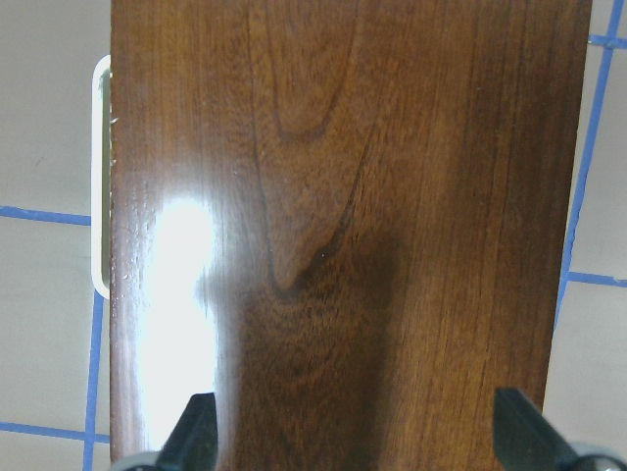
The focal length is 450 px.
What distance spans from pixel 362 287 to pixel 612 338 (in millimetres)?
384

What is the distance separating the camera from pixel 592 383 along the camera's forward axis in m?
0.49

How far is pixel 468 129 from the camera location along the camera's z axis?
9.42 inches

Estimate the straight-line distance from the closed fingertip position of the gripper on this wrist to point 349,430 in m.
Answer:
0.11

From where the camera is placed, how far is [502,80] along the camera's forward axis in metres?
0.24

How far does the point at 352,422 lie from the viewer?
25.9 centimetres

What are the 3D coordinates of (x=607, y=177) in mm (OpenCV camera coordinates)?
(298, -59, 464)

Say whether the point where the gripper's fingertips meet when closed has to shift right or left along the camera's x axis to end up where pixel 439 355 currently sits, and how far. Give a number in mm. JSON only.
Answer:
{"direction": "right", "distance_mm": 56}

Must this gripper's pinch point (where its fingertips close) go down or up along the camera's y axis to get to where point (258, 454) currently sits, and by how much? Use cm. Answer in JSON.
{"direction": "down", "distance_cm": 6.8}

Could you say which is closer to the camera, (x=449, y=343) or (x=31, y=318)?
(x=449, y=343)

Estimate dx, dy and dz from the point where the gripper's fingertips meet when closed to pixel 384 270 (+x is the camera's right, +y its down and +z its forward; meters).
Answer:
(0.025, -0.039, 0.088)

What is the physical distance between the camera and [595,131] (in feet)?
1.50

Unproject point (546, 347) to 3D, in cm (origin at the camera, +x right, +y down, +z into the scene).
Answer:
(12.8, 6.4, 25.5)

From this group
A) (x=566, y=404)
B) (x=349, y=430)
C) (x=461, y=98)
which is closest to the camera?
(x=461, y=98)

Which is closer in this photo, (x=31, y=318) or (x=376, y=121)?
(x=376, y=121)

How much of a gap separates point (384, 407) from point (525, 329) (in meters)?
0.09

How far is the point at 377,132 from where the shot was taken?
240mm

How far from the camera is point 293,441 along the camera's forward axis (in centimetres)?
25.9

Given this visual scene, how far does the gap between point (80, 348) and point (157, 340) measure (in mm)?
292

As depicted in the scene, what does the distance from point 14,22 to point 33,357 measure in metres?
0.34

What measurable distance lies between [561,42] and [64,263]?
0.48m

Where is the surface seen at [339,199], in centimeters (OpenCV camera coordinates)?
(1.2, -1.9, 24.4)

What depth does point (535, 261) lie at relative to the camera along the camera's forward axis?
24.9cm

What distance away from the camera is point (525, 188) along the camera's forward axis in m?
0.24

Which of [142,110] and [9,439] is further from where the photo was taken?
[9,439]

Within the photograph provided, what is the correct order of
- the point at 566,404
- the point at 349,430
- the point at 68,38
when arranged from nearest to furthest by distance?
the point at 349,430 → the point at 68,38 → the point at 566,404
